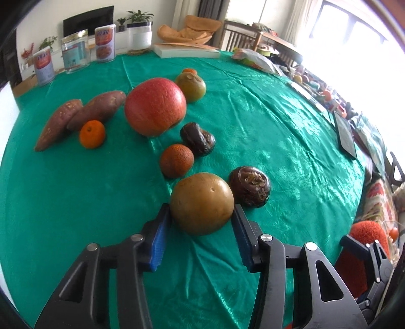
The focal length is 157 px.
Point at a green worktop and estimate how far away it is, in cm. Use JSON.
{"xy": [279, 141], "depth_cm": 21.9}
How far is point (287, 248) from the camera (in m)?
0.068
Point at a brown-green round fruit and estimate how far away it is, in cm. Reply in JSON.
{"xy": [201, 203], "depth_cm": 9.6}
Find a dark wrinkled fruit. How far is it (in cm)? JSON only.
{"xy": [249, 187], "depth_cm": 13.5}
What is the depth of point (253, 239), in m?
0.074
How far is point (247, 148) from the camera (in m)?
0.195
